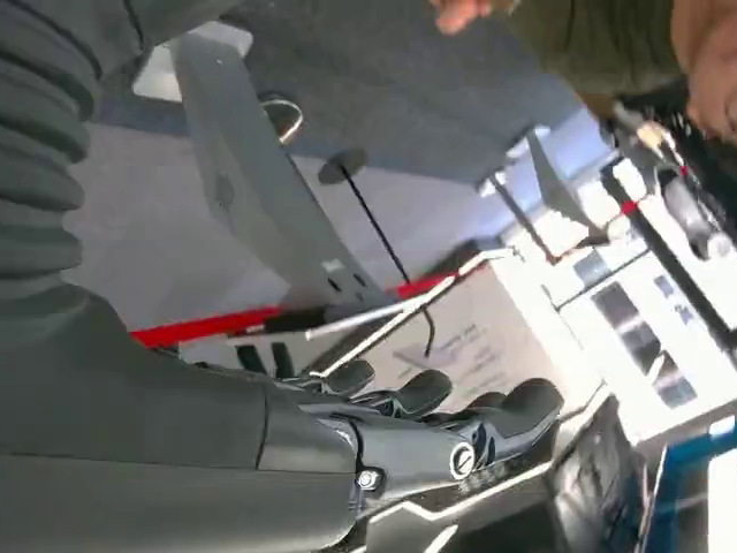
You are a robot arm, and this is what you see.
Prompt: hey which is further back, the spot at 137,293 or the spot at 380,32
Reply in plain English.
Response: That would be the spot at 137,293.

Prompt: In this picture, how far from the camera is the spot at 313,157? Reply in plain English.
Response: Approximately 8.1 ft.

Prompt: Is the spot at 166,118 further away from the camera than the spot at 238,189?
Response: yep

